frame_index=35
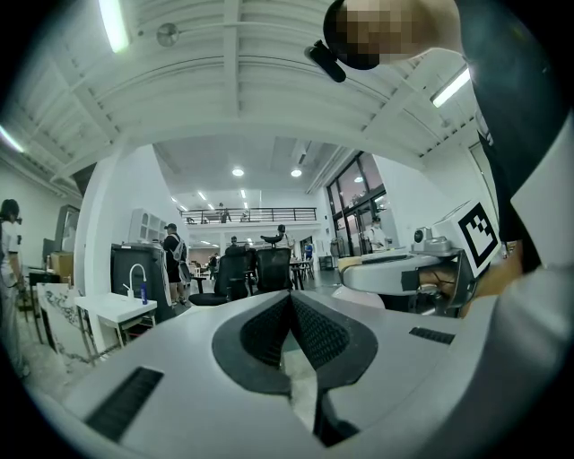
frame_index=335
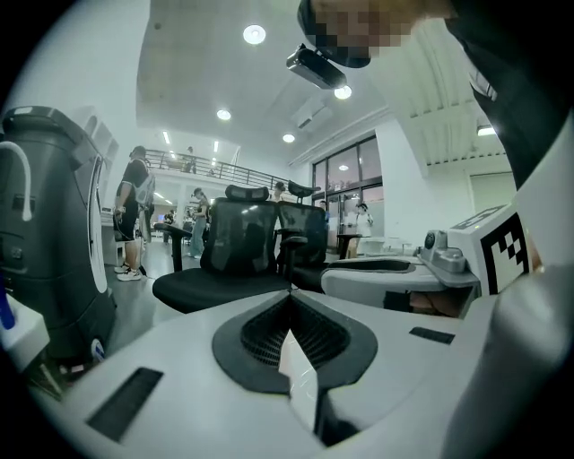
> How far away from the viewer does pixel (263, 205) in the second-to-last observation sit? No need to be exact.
Pixel (263, 205) in the second-to-last observation sits about 7.6 meters away.
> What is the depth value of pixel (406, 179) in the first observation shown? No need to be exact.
I'd say 2.7 meters.
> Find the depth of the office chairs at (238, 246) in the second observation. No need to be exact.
Somewhere near 0.9 meters.
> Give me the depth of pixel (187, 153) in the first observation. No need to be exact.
4.9 meters, roughly.
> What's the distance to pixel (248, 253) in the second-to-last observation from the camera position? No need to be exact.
Depth: 1.9 meters.
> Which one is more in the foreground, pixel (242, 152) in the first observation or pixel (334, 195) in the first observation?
Pixel (242, 152) in the first observation is closest.
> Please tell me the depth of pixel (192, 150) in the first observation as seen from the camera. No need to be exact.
It's about 4.8 meters away.
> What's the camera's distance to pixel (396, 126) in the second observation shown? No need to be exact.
It's about 2.9 meters away.
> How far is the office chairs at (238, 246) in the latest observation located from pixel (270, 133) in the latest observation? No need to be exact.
Estimated: 6.5 meters.
